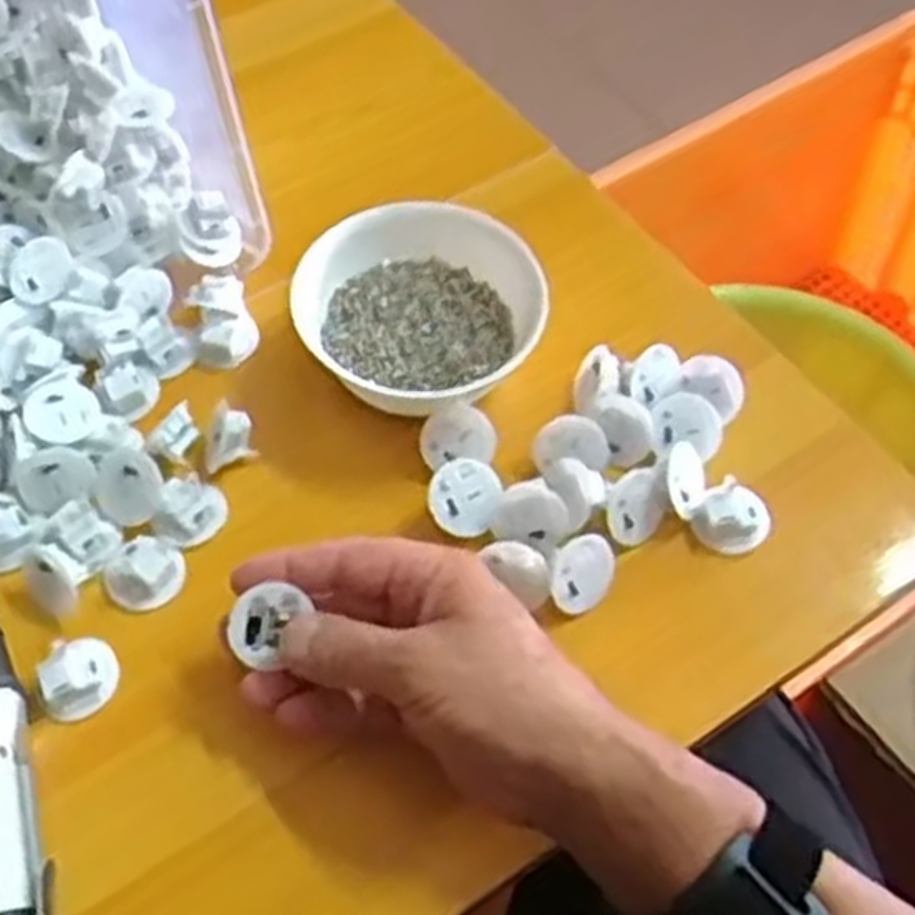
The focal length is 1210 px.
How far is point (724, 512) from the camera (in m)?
0.525
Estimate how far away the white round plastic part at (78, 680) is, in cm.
49.4
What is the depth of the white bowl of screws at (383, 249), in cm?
58.8
